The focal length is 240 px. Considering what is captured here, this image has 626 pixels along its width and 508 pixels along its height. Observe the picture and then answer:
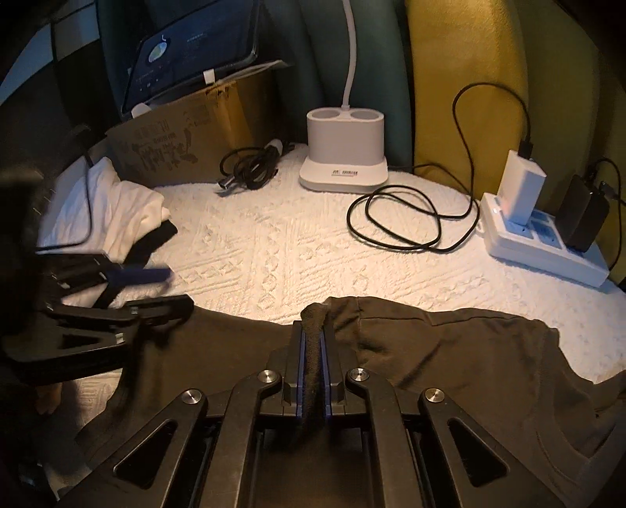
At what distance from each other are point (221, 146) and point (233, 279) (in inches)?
6.84

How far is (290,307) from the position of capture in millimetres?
168

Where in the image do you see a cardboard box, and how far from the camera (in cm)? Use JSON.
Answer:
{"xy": [188, 145], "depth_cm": 25.6}

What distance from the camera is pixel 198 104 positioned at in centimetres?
20.6

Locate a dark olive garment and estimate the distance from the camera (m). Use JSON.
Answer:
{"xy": [450, 352], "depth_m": 0.126}

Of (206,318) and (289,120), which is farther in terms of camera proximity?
(289,120)

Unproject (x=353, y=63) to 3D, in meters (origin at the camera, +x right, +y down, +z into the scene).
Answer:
(0.047, -0.224, 0.189)

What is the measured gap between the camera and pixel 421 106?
0.661 feet

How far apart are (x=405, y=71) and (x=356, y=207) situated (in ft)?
0.55

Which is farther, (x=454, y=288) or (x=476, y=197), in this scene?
(x=476, y=197)

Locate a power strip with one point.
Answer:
(544, 242)

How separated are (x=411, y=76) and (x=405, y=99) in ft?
0.10

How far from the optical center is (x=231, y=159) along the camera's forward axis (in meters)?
0.26

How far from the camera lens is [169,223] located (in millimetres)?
245

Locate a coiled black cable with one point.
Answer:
(407, 219)

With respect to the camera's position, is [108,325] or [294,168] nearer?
[108,325]

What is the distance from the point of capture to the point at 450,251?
184mm

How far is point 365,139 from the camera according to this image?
243mm

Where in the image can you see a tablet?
(192,59)

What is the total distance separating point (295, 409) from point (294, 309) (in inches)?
4.12

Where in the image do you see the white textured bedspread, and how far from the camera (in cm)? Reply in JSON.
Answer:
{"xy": [297, 250], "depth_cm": 20.3}

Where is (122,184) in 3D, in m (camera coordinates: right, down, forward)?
(-0.265, -0.118, 0.249)

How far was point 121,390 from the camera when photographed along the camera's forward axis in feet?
0.38
